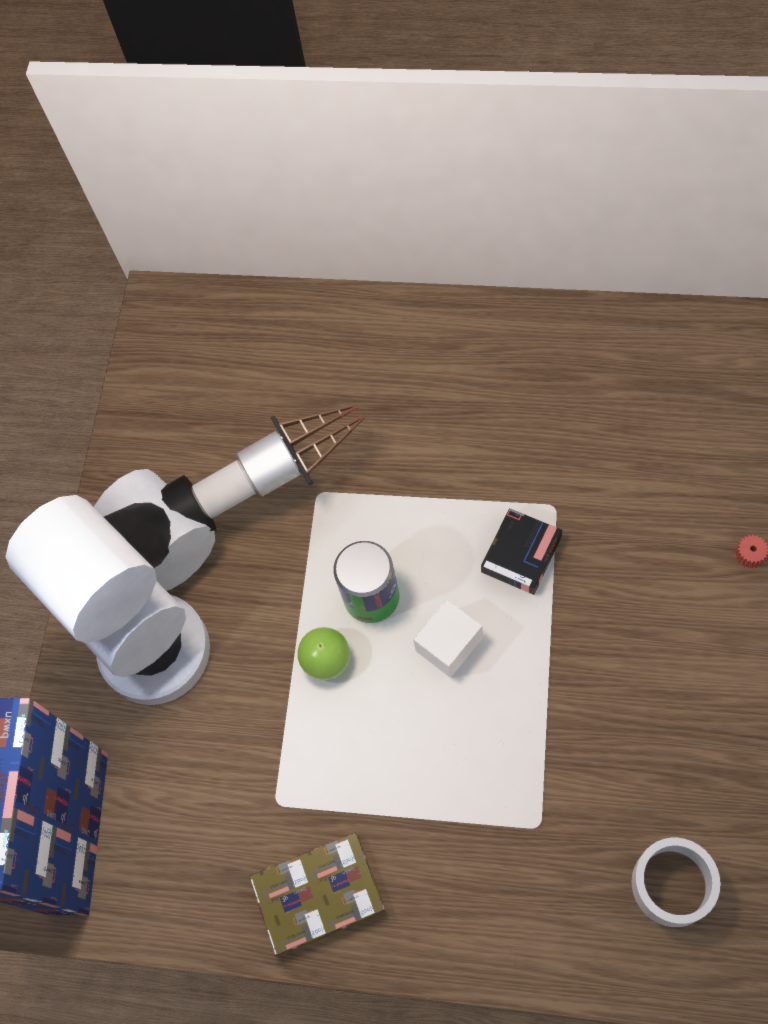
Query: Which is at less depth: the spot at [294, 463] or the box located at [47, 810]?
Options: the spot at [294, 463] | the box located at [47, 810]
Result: the box located at [47, 810]
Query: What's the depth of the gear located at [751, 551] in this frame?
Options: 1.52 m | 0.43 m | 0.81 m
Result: 1.52 m
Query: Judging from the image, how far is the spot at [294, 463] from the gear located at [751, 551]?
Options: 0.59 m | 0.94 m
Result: 0.59 m
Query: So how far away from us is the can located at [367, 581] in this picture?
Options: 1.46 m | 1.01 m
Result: 1.46 m
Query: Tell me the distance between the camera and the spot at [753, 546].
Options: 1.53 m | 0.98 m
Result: 1.53 m
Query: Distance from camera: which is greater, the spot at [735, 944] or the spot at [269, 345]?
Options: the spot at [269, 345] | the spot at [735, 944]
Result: the spot at [269, 345]
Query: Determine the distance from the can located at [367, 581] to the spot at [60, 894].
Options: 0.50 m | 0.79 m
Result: 0.50 m
